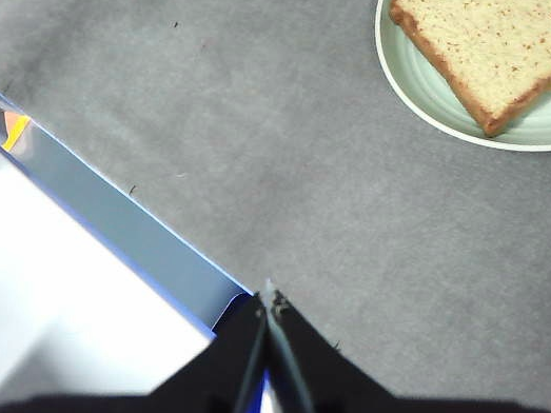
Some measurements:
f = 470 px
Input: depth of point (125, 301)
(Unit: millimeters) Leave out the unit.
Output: 370
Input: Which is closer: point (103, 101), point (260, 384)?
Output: point (260, 384)
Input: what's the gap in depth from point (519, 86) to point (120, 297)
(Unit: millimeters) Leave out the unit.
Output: 79
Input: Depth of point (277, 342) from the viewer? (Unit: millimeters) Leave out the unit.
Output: 105
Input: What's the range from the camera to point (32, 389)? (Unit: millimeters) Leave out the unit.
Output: 383
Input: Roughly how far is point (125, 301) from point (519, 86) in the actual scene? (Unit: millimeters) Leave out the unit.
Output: 313
